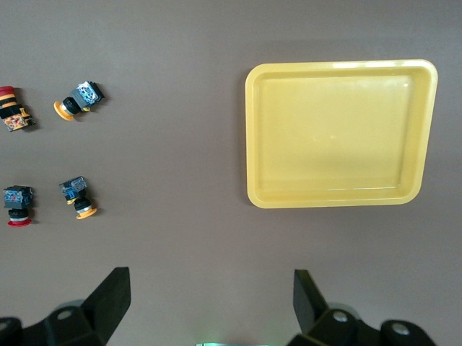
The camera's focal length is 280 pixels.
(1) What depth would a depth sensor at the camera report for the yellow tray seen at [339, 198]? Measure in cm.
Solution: Approx. 54.1 cm.
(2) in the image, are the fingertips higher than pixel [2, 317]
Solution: Yes.
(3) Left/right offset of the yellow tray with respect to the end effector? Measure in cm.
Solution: Right by 22.2 cm.
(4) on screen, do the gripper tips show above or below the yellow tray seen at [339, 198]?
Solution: Below.
